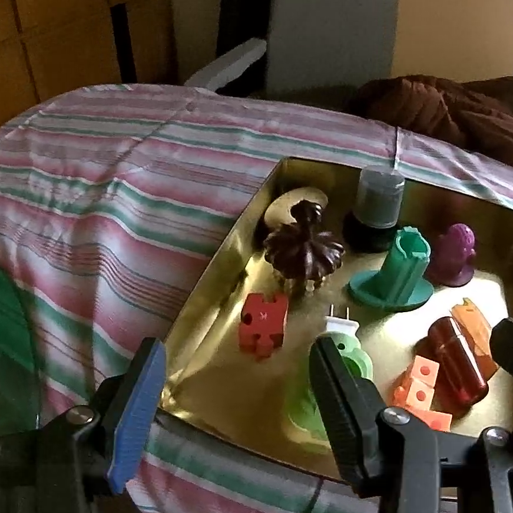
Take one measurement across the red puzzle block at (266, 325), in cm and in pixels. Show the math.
True span ≈ 3.3 cm
Endpoints: (239, 322), (284, 328)
Apparent span = sqrt((284 - 239)^2 + (328 - 322)^2) = 45 px
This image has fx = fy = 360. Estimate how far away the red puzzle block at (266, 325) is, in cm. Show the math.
Depth = focal length * true span / apparent span = 360 * 3.3 / 45 = 26.4 cm
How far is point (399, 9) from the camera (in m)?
0.776
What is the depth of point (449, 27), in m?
0.745
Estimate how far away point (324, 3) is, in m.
0.853
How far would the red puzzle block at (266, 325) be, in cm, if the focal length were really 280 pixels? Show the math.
Depth = focal length * true span / apparent span = 280 * 3.3 / 45 = 20.5 cm
